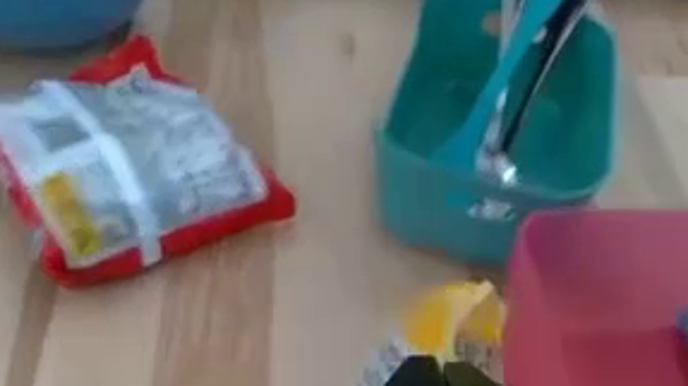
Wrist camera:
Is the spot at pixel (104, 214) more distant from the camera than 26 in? no
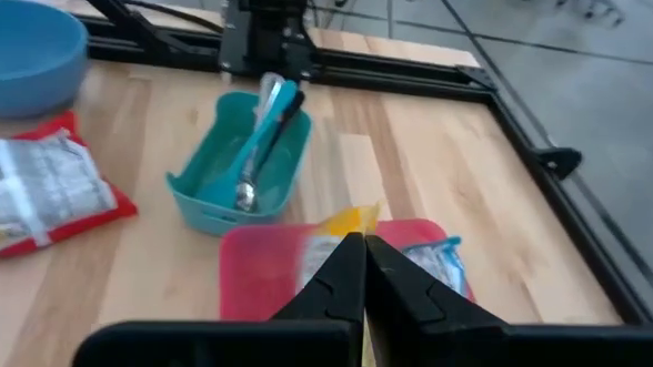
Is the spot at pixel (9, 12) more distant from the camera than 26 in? no
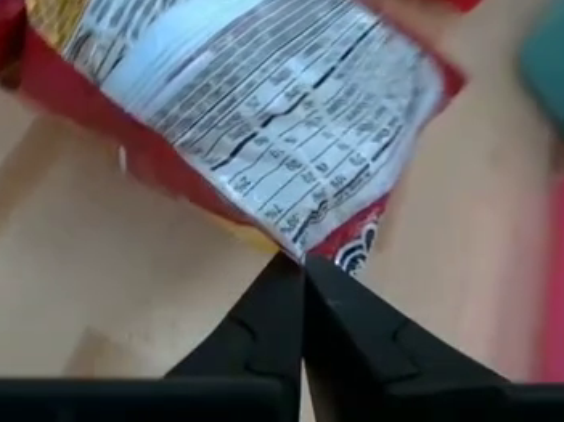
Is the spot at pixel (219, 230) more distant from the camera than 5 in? yes
